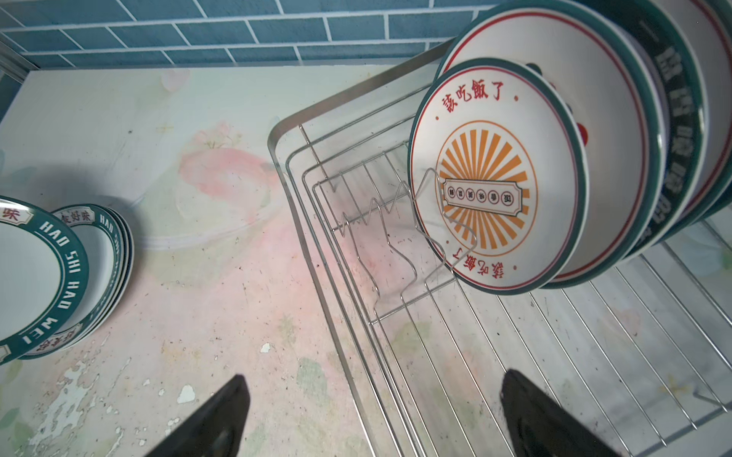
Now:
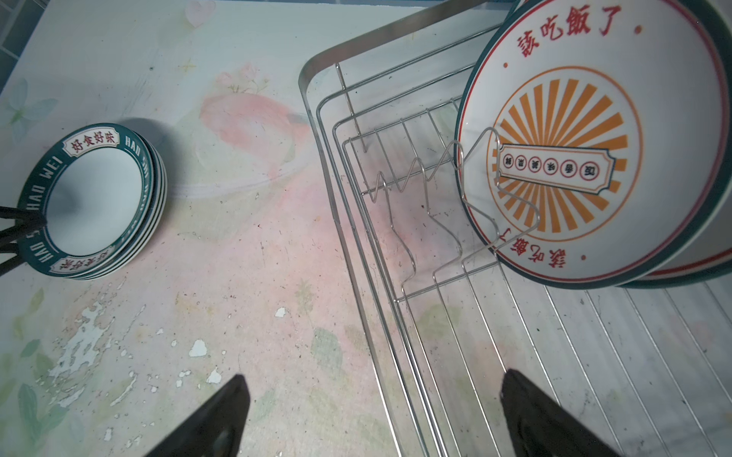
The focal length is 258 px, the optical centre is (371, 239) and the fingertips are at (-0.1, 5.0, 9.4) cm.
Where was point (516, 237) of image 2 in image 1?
[466, 254]
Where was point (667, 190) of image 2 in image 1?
[556, 211]
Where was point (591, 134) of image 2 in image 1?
[503, 170]
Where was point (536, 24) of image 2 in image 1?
[452, 90]
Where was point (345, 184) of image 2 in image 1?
[315, 223]
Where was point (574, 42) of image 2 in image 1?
[480, 103]
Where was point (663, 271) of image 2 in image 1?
[570, 272]
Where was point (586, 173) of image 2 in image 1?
[505, 200]
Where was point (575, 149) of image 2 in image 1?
[495, 182]
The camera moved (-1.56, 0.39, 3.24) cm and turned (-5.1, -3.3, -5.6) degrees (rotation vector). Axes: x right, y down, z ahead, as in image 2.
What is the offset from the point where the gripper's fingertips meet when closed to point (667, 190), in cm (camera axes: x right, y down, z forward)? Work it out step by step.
In image 1: (556, 211)
Lens distortion: small
Without the rotation = (556, 211) rotated by (5.1, 3.3, 5.6) degrees = (585, 206)
Disparity in x = 585 − 667 = -82 px
Pixels from centre = 585 − 371 = 214 px
Depth = (focal length × move right − pixels from centre × move ahead) / disparity = (258 × (-1.56) − 214 × 3.24) / (-82) = (-402.48 − 693.36) / (-82) = -1095.84 / (-82) = 13.4 cm
Right of the camera = (x − centre x) × depth / focal length = (667 − 371) × 13.4 / 258 = 15.4 cm
Down from the camera = (y − centre y) × depth / focal length = (190 − 239) × 13.4 / 258 = -2.5 cm
From the fingertips = (right, down, depth) − fingertips = (15.4, -2.5, 13.4) − (-0.1, 5.0, 9.4) = (15.5, -7.5, 4.0) cm
Between the fingers? no
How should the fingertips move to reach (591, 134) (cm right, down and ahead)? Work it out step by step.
In image 1: (503, 170)
Lens distortion: small
Without the rotation = (503, 170) rotated by (5.1, 3.3, 5.6) degrees = (534, 157)
Disparity in x = 534 − 591 = -57 px
Pixels from centre = 534 − 371 = 163 px
Depth = (focal length × move right − pixels from centre × move ahead) / disparity = (258 × (-1.56) − 163 × 3.24) / (-57) = (-402.48 − 528.12) / (-57) = -930.6 / (-57) = 16.3 cm
Right of the camera ≈ 13.9 cm
Down from the camera ≈ -6.3 cm
From the fingertips = (right, down, depth) − fingertips = (13.9, -6.3, 16.3) − (-0.1, 5.0, 9.4) = (14.0, -11.3, 6.9) cm
Between the fingers? no
